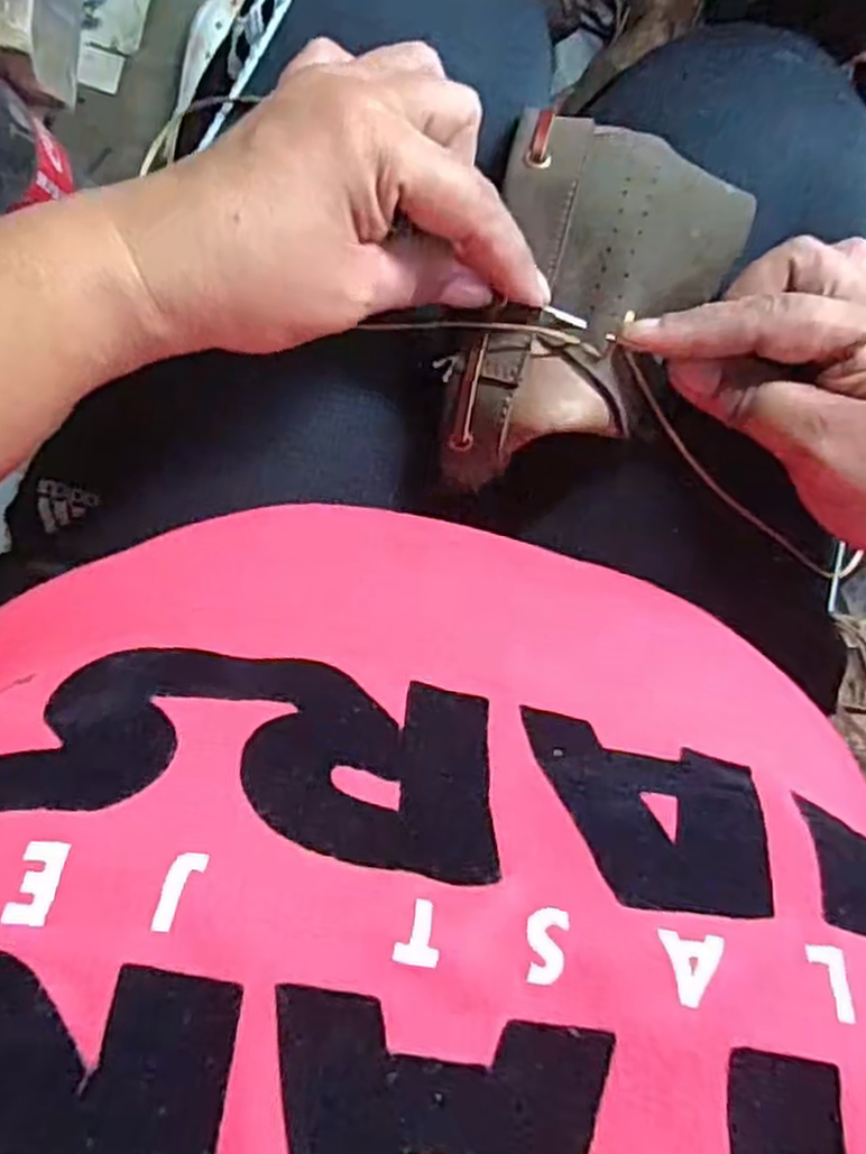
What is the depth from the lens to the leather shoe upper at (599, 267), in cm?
29.0
